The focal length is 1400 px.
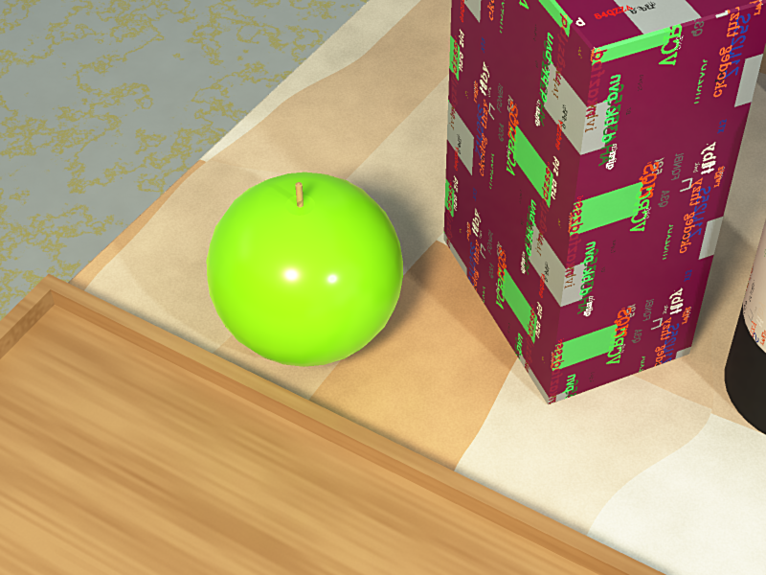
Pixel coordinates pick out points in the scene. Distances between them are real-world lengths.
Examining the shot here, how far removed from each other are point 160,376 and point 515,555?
153 mm

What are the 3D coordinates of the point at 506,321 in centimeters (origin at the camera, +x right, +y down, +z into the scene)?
(4.8, 1.3, 54.2)

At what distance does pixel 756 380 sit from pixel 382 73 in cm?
24.5

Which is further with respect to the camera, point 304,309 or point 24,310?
point 24,310

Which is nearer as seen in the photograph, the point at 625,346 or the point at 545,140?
the point at 545,140

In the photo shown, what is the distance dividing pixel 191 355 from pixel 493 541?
0.445 feet

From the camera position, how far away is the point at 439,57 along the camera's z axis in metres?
0.666

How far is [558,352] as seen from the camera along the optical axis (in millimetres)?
505

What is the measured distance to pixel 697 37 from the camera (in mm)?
415

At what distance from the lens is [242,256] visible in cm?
50.0

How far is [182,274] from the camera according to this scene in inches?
22.63

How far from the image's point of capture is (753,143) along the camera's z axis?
62.4 cm

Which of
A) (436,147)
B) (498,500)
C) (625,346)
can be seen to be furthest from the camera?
(436,147)

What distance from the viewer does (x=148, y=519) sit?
493 mm

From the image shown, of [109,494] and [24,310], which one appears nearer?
[109,494]

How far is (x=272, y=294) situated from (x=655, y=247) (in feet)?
0.443

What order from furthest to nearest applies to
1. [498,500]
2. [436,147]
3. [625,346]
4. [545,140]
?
[436,147] > [625,346] > [498,500] > [545,140]

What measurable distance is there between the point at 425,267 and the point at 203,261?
9.2 cm

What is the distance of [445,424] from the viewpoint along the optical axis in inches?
20.60

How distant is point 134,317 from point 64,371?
34 millimetres

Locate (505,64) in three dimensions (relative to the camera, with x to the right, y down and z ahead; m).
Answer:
(0.041, -0.074, 0.466)

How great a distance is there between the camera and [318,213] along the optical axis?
1.647 feet

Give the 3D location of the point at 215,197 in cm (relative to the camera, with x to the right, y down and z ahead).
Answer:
(-7.2, -3.9, 60.4)
